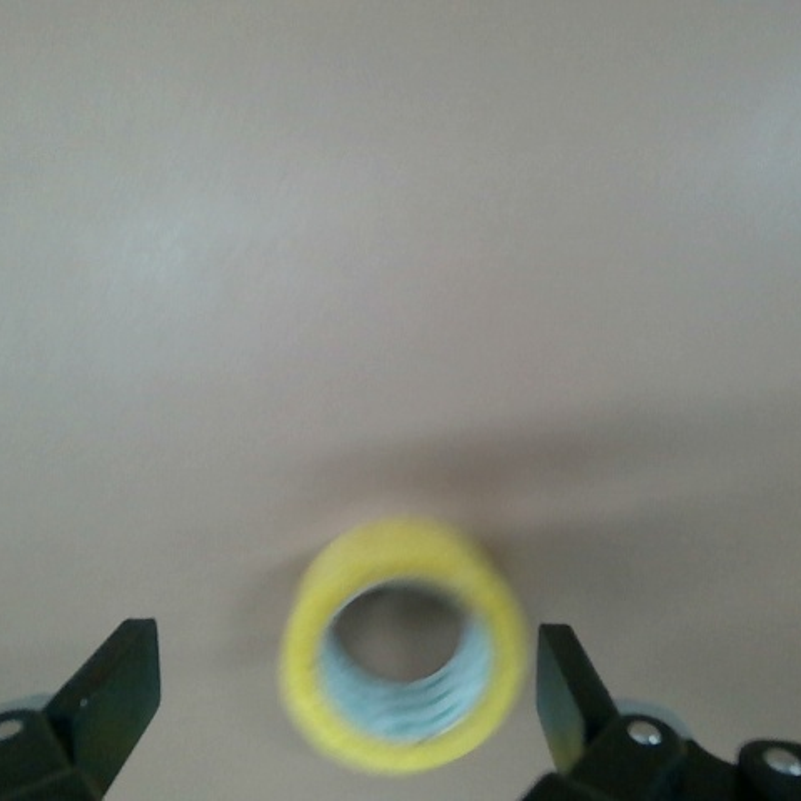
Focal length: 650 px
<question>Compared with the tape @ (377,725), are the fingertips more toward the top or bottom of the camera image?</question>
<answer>Top</answer>
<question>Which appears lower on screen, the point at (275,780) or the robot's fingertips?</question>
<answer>The point at (275,780)</answer>
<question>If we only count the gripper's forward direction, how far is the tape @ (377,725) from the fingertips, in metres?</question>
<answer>Approximately 0.130 metres</answer>
